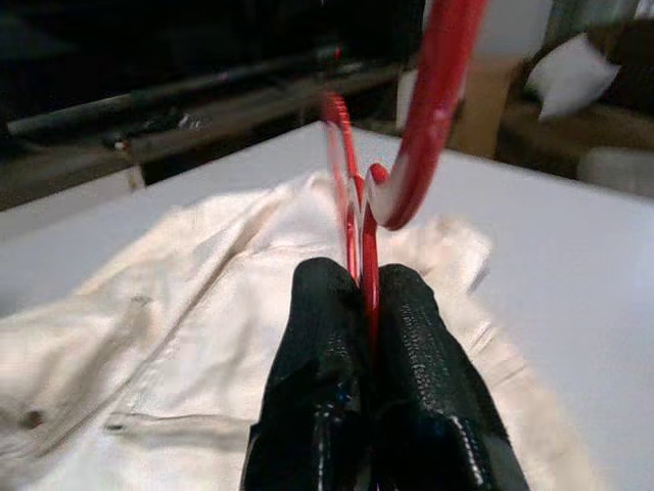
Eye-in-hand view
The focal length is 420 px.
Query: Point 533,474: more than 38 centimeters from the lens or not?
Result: no
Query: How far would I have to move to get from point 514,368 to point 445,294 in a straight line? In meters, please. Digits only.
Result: 0.07
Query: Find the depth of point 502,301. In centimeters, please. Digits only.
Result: 32
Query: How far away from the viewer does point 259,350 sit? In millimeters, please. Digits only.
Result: 274
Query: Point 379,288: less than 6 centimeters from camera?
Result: no
